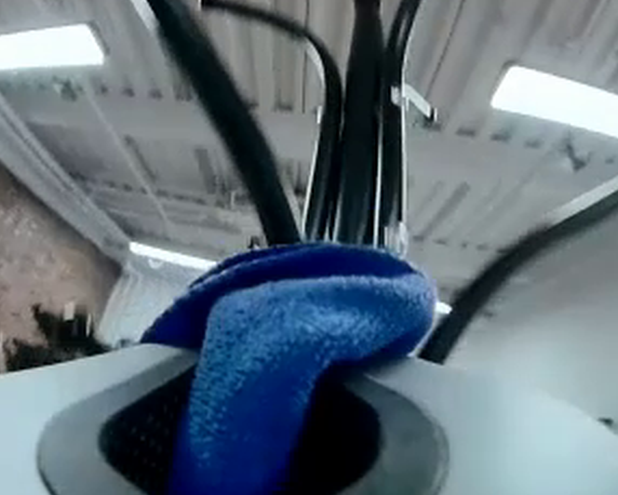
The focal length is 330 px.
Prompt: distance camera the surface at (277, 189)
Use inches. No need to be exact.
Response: 5 in

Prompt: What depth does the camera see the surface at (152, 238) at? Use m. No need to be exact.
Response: 4.62 m

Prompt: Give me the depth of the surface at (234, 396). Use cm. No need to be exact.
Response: 8 cm

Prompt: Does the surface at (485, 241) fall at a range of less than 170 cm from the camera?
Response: no

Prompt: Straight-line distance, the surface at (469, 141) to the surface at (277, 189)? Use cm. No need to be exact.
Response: 235 cm

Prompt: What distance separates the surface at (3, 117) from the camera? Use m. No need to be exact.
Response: 1.91 m

